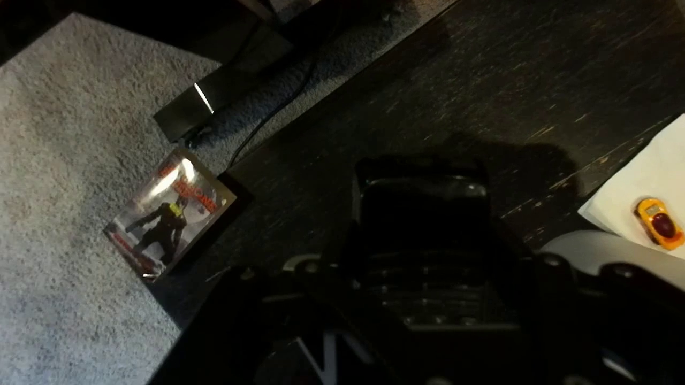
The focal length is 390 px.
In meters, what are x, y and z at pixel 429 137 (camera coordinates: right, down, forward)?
(0.112, -0.076, 0.521)

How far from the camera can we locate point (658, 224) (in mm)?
502

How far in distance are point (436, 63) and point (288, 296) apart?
1.488 ft

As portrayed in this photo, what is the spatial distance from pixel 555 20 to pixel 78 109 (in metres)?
1.092

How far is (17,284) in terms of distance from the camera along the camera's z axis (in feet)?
3.725

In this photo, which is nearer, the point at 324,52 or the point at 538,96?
the point at 538,96

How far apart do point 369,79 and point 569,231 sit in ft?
1.105

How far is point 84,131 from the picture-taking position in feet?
3.370

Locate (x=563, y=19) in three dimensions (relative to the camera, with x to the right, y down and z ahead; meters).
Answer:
(0.265, -0.213, 0.477)

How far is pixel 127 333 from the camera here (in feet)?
3.710

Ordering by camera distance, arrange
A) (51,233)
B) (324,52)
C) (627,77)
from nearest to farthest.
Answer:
(627,77)
(324,52)
(51,233)

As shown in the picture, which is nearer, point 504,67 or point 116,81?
point 504,67

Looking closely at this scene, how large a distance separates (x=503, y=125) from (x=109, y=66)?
0.962 m

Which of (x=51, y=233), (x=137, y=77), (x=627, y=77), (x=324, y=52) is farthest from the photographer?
(x=51, y=233)

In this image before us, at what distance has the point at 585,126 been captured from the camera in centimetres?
49.9

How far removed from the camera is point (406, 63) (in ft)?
1.660

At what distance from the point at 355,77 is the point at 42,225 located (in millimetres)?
1056

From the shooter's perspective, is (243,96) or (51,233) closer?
(243,96)

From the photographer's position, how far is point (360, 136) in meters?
0.531

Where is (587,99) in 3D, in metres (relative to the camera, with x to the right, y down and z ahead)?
(0.303, -0.120, 0.492)

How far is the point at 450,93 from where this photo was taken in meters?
0.506

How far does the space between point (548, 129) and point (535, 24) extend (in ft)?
0.426

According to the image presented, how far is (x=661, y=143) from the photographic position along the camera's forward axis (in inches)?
19.32
